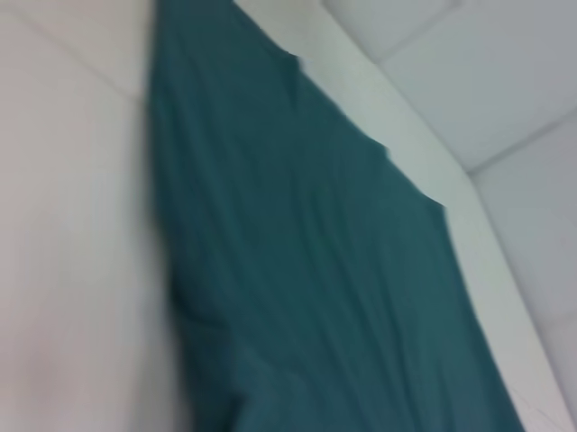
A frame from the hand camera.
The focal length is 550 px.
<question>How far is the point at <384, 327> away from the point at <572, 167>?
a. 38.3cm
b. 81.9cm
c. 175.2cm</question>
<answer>b</answer>
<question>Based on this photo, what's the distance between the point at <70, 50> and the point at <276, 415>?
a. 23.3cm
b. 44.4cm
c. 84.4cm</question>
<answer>a</answer>
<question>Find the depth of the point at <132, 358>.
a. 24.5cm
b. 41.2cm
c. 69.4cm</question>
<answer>a</answer>
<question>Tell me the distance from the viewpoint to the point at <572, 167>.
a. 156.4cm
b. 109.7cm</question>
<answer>b</answer>
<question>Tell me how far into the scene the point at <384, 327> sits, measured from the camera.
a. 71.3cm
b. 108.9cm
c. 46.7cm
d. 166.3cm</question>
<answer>c</answer>
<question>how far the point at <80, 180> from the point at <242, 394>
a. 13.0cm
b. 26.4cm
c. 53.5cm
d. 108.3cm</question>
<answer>a</answer>
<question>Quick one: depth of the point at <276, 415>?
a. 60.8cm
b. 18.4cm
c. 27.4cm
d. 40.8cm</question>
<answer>c</answer>
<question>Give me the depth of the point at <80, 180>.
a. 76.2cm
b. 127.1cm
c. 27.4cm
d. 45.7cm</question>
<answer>c</answer>
